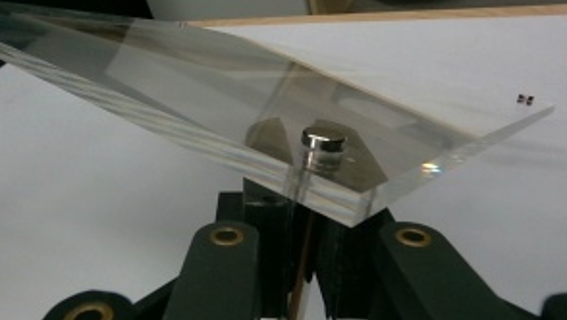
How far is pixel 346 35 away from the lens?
42.9cm

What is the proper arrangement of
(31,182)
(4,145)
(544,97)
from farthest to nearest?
1. (4,145)
2. (31,182)
3. (544,97)

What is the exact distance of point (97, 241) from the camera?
286 millimetres

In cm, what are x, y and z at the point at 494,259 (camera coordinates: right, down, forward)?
(10.6, 5.0, 21.8)

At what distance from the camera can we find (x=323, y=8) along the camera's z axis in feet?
5.145

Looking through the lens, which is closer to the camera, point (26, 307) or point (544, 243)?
point (544, 243)

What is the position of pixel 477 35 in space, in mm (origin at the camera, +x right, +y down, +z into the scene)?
(171, -111, 377)

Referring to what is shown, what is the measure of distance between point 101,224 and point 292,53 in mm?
246

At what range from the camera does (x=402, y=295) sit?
6.2 centimetres

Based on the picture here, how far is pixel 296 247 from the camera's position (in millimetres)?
84

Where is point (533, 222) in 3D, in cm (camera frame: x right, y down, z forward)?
(13.1, 3.3, 22.9)

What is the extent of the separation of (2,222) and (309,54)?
309 millimetres

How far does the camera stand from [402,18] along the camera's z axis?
0.435 metres

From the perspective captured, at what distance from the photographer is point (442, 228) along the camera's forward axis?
238 mm

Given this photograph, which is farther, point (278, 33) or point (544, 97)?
point (278, 33)

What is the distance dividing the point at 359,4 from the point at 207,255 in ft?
6.389

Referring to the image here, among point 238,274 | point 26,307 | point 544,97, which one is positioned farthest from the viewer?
point 544,97

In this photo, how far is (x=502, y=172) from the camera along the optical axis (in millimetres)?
258

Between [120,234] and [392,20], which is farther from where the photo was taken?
[392,20]

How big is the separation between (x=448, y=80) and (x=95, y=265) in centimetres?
29.3

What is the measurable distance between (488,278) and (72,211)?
0.931ft

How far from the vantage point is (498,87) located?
0.317 meters

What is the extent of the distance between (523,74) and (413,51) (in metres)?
0.092
